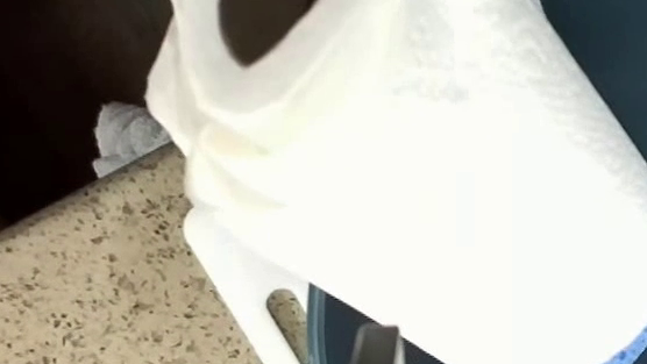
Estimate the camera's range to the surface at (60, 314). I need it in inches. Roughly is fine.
The surface at (60, 314) lies at roughly 18 in from the camera.
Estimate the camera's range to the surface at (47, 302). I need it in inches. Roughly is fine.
The surface at (47, 302) lies at roughly 18 in from the camera.
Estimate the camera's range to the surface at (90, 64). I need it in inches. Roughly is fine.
The surface at (90, 64) lies at roughly 50 in from the camera.
